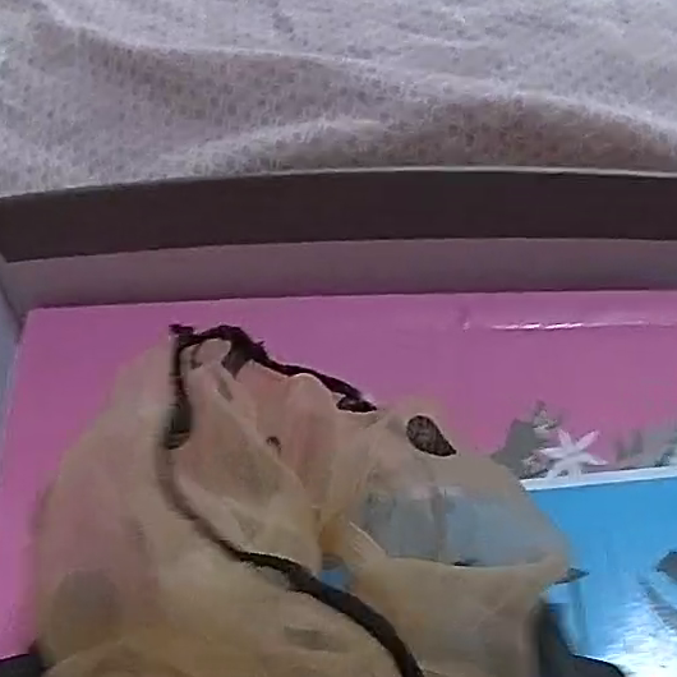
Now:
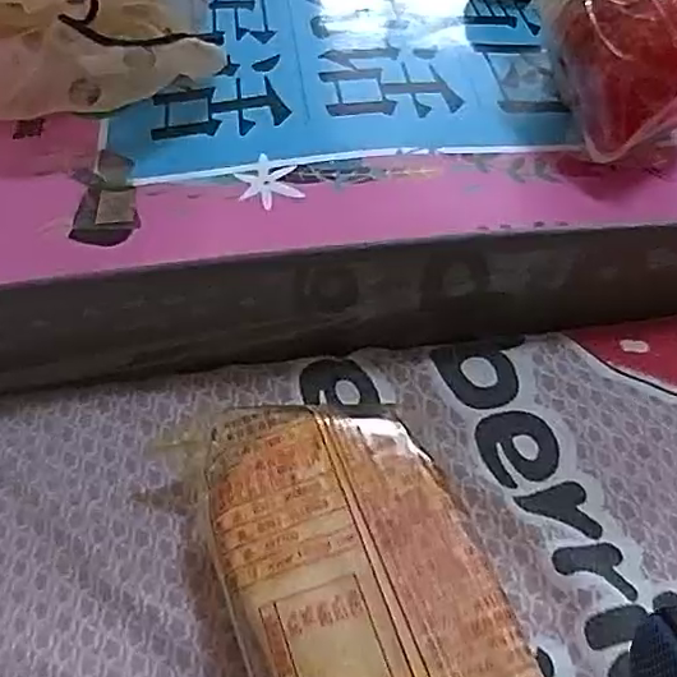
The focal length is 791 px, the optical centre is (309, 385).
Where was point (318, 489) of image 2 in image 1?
out of view
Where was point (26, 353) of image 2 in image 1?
out of view
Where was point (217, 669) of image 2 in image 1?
out of view
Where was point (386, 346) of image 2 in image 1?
out of view
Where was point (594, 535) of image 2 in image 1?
out of view
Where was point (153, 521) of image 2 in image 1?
out of view
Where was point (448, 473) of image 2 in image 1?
out of view
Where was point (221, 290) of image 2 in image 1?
out of view
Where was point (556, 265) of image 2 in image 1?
out of view
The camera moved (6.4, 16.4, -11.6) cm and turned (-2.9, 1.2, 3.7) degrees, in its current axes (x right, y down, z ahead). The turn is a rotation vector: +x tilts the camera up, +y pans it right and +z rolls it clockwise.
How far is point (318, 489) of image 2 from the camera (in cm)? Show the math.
Same point in image 1: out of view, so can't triangulate
Estimated depth ≈ 12.8 cm
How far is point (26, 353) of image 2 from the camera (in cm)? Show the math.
Same point in image 1: out of view, so can't triangulate
Estimated depth ≈ 16.2 cm
